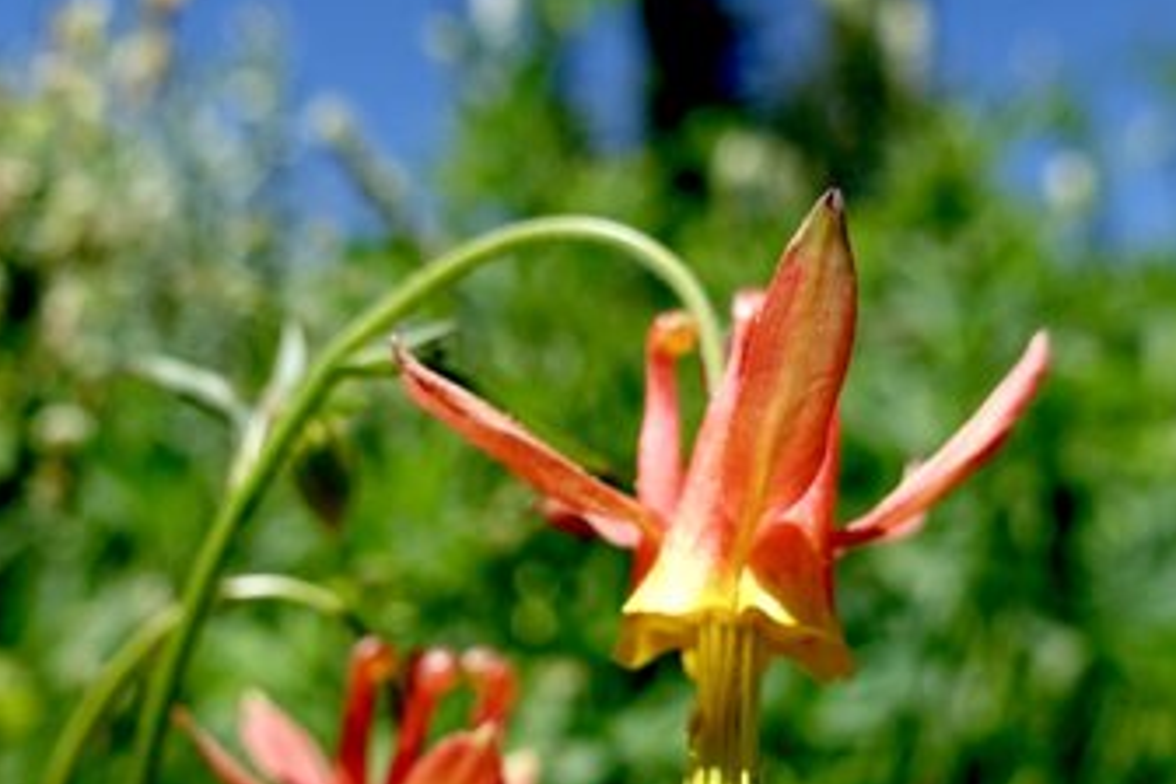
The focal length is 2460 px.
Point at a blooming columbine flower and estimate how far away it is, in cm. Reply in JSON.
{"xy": [740, 526], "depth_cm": 14.6}
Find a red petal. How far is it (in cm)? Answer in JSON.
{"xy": [775, 393], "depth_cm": 13.9}
